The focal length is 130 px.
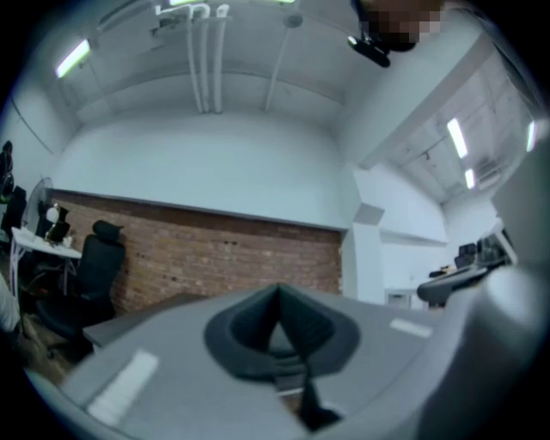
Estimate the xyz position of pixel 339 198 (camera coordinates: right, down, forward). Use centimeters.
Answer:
(66.7, -24.2, 127.1)

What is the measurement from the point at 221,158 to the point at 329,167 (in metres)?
1.188

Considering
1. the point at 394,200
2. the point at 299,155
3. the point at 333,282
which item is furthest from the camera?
the point at 394,200

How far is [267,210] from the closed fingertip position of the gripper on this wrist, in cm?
93.1

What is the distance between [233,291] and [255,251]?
36.5 cm

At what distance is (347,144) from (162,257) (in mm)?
2318

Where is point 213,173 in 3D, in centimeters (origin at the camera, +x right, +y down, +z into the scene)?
(-54.1, -41.6, 102.1)

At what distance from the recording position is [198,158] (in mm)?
1033

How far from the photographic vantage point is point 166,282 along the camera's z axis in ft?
2.543

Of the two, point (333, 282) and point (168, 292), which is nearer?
point (168, 292)

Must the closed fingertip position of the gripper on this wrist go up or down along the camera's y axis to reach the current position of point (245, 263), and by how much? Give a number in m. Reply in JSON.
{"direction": "down", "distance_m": 0.286}

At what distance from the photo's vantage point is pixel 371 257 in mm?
1062

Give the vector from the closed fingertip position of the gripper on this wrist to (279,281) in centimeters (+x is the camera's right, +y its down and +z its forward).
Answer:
(2.4, 44.5, 89.0)

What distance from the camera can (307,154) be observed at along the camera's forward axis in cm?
137.5

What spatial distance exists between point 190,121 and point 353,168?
1.969 meters

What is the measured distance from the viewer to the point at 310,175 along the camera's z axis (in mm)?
1268

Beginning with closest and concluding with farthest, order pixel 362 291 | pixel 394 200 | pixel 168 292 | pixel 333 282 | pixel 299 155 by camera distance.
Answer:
1. pixel 168 292
2. pixel 362 291
3. pixel 333 282
4. pixel 299 155
5. pixel 394 200

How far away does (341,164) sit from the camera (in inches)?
58.42

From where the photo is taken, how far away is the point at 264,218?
3.407 feet

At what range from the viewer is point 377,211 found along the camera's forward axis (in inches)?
43.86

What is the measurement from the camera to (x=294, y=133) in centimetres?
146.3

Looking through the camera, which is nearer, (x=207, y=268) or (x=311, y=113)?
(x=207, y=268)

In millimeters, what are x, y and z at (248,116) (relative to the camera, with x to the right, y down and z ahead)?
(-352, -1365, 1394)

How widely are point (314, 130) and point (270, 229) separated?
161.4 cm

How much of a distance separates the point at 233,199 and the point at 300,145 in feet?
3.454

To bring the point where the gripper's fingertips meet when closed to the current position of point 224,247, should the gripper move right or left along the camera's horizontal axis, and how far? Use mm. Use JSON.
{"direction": "left", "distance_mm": 418}

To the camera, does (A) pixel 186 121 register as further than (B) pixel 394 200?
No
